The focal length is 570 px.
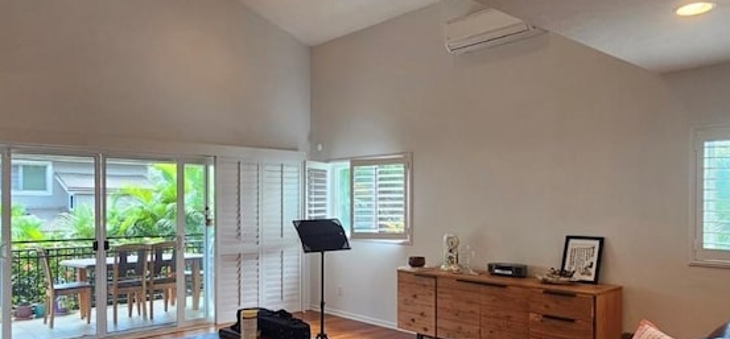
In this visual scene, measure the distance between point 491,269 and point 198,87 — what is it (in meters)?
3.45

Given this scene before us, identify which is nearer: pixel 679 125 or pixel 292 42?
pixel 679 125

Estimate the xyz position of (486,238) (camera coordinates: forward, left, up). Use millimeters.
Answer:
(5028, -1071, -621)

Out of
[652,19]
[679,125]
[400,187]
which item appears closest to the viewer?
[652,19]

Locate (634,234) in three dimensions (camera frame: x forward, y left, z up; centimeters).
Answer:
(411, -194, -48)

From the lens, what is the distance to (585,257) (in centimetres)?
432

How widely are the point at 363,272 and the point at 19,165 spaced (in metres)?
3.43

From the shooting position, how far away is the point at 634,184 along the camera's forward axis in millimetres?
4139

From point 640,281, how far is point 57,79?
16.5ft

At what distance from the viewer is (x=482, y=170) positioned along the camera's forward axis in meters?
5.11

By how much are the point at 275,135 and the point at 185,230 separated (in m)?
1.51

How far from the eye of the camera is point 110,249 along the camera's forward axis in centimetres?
518

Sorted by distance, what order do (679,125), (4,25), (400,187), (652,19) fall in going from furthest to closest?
(400,187), (4,25), (679,125), (652,19)

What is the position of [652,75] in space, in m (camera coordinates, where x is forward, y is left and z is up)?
(4.07, -2.00, 0.64)

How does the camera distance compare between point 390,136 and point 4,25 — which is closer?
point 4,25

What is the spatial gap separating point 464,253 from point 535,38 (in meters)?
1.94

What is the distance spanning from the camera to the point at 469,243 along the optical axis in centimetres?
516

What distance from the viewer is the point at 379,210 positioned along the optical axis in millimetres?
5996

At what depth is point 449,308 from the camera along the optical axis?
473 cm

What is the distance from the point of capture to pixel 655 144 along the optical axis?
4.03 meters

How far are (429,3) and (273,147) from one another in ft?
7.53

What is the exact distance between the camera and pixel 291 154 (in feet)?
21.3
